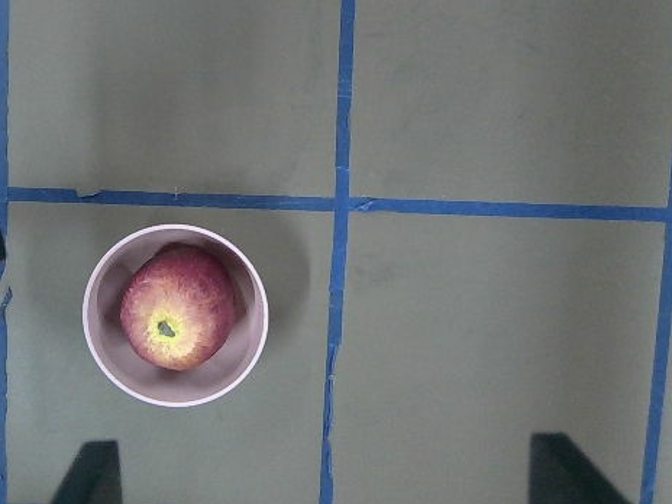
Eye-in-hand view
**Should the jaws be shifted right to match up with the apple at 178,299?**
No.

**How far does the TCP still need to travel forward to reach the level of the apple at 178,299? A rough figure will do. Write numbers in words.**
Twenty-six centimetres.

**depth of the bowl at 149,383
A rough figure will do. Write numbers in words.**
Forty-five centimetres.

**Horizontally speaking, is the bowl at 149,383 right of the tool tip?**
No.

